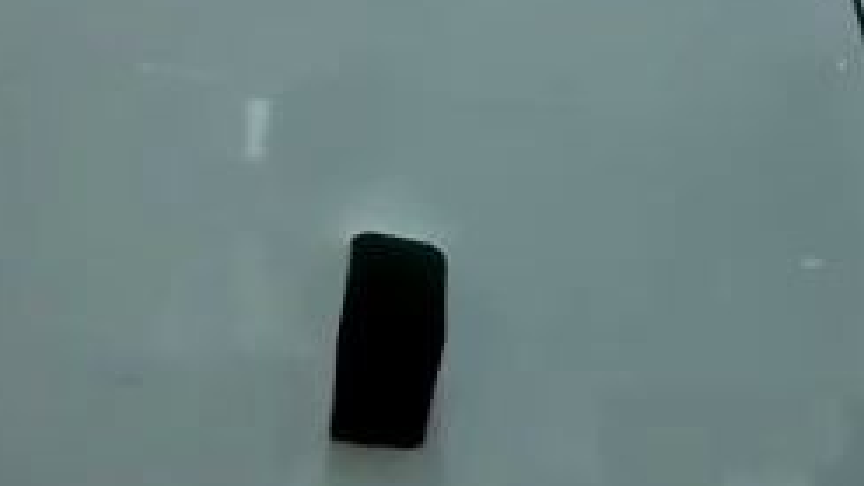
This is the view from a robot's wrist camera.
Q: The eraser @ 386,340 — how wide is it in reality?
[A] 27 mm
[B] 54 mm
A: [B]
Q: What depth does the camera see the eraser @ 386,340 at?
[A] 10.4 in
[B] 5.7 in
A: [A]
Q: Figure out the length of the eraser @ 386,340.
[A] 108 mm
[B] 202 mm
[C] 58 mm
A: [A]
